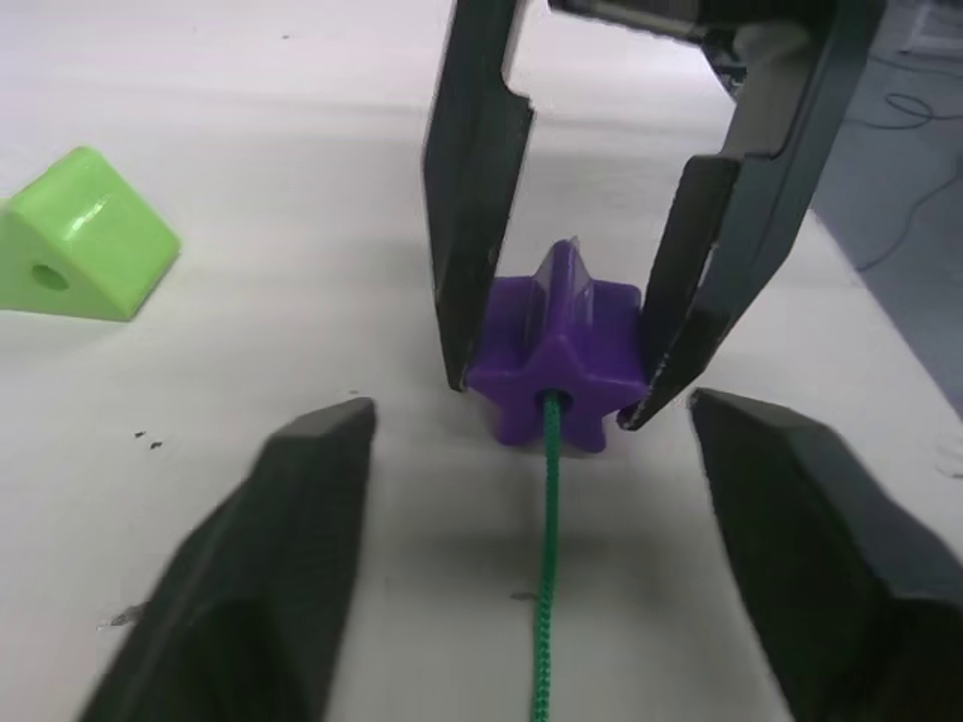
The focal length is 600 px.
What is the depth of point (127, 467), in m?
0.112
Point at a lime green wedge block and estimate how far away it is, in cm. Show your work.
Position in the image: (82, 239)
Edges: (90, 148), (90, 318)
Size in the image = 318 - 148 = 170 px
Real size ≈ 4.0 cm
Distance = focal length * real size / size in the image = 600 * 4.0 / 170 = 14.1 cm
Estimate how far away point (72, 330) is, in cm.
13.6
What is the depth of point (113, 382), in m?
0.126
